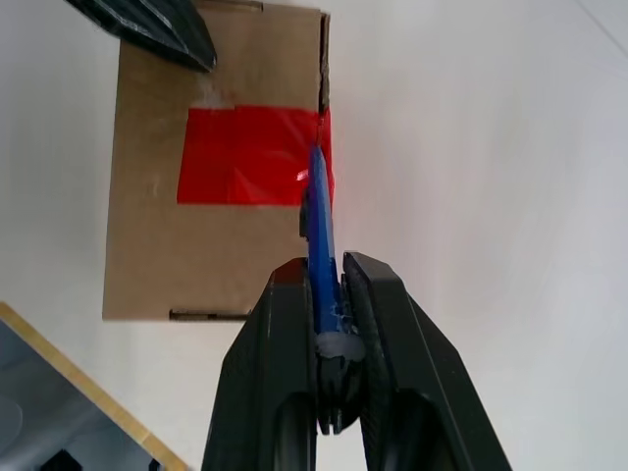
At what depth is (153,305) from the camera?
13.8 cm

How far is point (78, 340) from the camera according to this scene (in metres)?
0.21

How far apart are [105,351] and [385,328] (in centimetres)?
20.4

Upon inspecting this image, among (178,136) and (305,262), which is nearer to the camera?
(305,262)

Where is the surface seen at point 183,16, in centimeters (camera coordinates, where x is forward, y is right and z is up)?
(13.9, -4.6, 7.9)

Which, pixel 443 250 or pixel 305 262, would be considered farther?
pixel 443 250

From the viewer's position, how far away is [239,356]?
6.3 centimetres

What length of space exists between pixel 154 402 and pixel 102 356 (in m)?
0.04

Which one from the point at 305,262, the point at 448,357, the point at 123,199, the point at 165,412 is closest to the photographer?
the point at 448,357

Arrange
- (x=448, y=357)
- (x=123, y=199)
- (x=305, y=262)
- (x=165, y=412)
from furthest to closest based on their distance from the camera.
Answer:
(x=165, y=412) → (x=123, y=199) → (x=305, y=262) → (x=448, y=357)

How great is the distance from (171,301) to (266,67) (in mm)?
101

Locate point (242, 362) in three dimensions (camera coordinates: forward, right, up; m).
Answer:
(0.062, -0.011, -0.021)

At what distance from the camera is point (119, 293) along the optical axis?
137 mm

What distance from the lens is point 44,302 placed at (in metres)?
0.21

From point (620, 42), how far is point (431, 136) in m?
0.17

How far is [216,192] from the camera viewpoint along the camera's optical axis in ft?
0.49

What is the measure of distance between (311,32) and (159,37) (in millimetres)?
62

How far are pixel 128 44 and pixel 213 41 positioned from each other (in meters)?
0.03

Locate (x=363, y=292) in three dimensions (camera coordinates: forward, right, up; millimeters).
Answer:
(75, 11, -12)

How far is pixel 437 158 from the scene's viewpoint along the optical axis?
24.1cm

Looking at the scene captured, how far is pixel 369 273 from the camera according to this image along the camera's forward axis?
7.9 cm

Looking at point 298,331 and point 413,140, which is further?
point 413,140

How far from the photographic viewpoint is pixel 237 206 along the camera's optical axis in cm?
14.9
